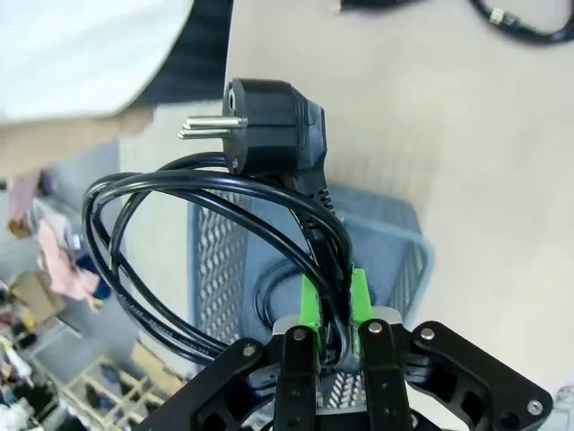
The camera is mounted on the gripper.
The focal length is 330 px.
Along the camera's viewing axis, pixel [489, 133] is 292 mm out.
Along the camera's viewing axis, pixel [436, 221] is 345 mm out.
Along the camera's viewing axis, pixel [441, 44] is 278 mm out.
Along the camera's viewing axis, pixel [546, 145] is 269 mm out.
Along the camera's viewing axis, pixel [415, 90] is 306 mm out.
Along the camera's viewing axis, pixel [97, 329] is 2529 mm out.
